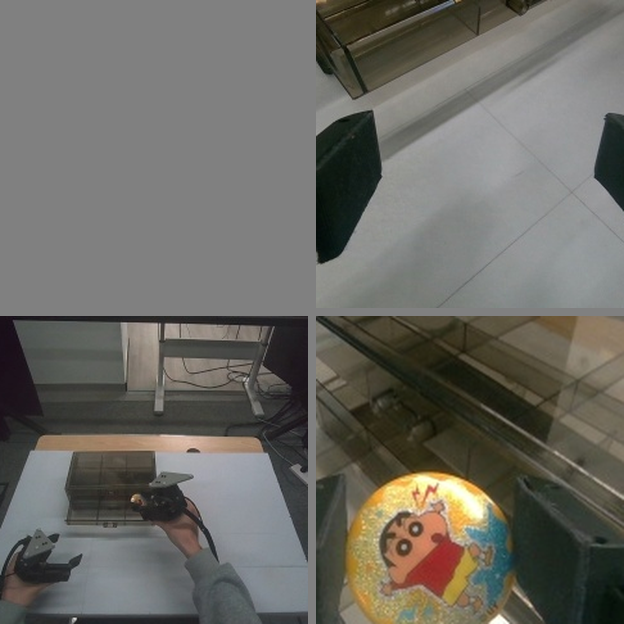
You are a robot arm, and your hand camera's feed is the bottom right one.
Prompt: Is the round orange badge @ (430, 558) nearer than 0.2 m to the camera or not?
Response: yes

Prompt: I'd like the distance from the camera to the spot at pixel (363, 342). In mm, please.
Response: 180 mm

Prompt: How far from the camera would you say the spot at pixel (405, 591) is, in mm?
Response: 82 mm

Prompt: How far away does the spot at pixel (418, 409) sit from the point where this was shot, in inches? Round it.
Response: 7 in

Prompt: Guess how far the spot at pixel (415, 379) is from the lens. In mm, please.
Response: 161 mm

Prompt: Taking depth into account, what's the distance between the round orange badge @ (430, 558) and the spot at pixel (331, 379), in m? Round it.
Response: 0.17 m

